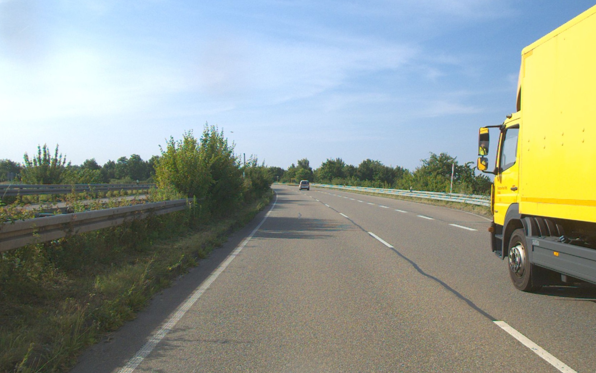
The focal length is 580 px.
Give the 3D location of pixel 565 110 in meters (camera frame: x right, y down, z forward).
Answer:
(3.19, -0.86, 6.79)

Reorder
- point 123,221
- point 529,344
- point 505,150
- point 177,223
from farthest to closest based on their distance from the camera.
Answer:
point 177,223
point 123,221
point 505,150
point 529,344

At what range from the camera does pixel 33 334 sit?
198 inches

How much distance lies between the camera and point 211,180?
59.2 ft

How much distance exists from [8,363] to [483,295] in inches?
229

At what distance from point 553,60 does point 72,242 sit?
6913 mm

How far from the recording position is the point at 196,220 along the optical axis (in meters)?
16.9

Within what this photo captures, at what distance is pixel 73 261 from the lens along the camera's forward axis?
27.4 feet

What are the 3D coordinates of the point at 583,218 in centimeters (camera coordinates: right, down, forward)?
(316, 34, 633)

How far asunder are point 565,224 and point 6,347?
617cm

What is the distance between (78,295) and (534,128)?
21.7 ft

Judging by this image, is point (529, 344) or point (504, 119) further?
point (504, 119)

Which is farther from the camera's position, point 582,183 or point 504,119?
point 504,119

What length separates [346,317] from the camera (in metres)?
6.59

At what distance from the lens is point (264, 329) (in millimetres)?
6095

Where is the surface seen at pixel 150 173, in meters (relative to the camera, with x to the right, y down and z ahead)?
(-4.51, -0.39, 17.98)

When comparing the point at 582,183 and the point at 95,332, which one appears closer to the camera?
the point at 95,332

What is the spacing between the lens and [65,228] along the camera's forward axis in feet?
26.2

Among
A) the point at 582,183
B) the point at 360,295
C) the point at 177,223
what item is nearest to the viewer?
the point at 582,183

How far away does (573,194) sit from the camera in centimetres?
657

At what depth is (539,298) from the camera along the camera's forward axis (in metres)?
7.49

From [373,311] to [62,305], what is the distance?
138 inches

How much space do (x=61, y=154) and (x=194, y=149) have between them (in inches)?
1194
